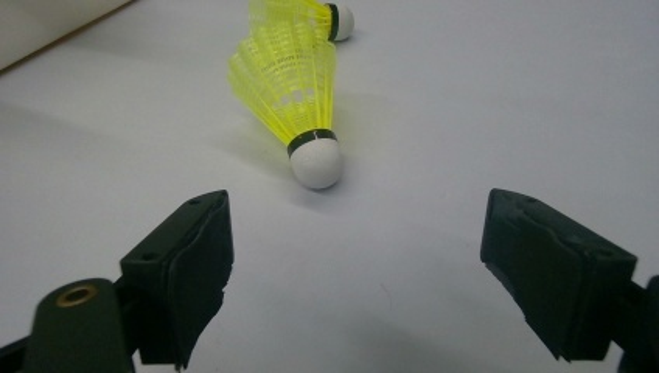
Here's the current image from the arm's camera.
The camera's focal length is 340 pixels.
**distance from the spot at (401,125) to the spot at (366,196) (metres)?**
0.059 metres.

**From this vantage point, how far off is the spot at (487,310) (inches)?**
5.1 inches.

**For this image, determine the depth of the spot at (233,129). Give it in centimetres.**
21.5 centimetres.

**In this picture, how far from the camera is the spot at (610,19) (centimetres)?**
26.4 centimetres.

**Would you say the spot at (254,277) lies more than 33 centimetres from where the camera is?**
Nope.

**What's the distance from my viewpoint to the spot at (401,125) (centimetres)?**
20.4 centimetres.

